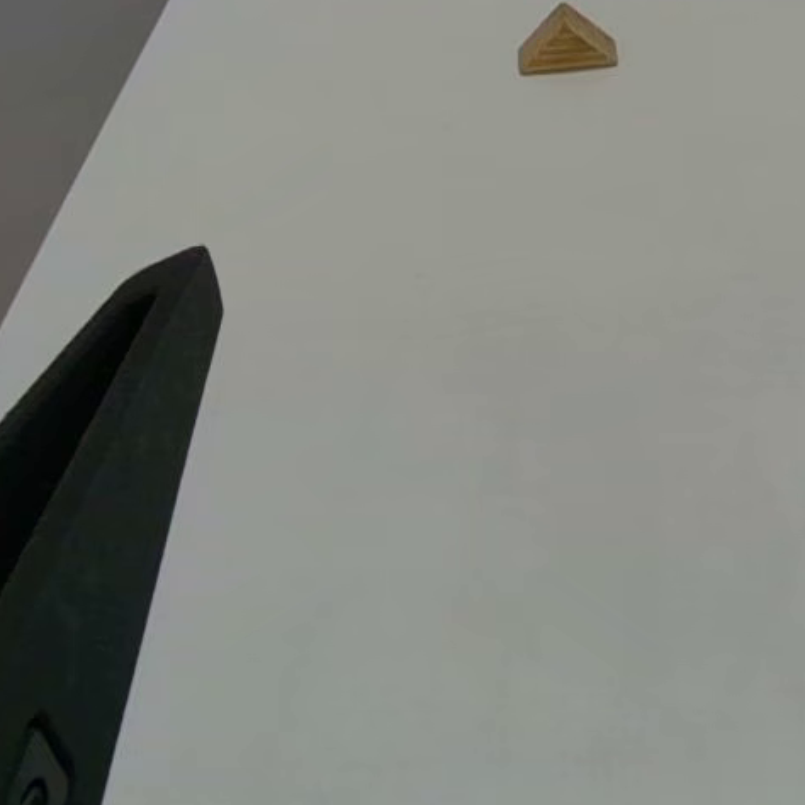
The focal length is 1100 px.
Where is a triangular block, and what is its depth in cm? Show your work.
Pixel: (569, 45)
Endpoints: (523, 41), (605, 33)
Size in the image = sqrt((605 - 523)**2 + (41 - 33)**2) = 82 px
Real size ~ 4.0 cm
Depth = focal length * real size / size in the image = 1100 * 4.0 / 82 = 53.7 cm
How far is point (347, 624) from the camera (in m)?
0.326
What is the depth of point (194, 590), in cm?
33.9
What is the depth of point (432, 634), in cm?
32.2
